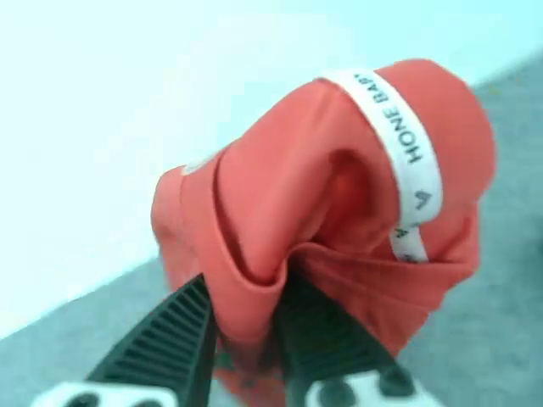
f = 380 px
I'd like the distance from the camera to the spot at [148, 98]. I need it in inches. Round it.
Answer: About 17 inches.
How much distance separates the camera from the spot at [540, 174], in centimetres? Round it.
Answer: About 44 centimetres.
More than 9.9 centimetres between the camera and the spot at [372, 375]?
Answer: No.
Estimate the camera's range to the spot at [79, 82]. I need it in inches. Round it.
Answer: About 16 inches.
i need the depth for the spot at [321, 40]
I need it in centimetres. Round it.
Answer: About 47 centimetres.
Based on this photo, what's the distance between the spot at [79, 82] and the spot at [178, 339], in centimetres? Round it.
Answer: About 39 centimetres.
